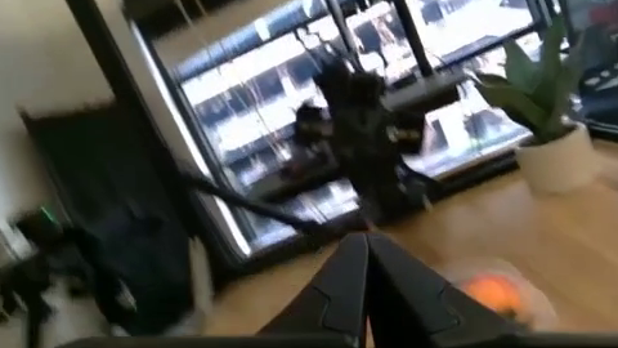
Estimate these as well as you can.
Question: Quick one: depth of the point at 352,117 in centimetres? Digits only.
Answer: 59.1

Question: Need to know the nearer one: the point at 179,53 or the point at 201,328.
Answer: point at 201,328

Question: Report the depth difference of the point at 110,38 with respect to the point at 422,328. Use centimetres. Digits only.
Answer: 71.0

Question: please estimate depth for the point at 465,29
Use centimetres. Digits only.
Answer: 346.5

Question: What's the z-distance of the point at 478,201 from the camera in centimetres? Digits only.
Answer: 68.5

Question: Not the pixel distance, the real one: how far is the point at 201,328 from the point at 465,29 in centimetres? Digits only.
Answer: 348.3

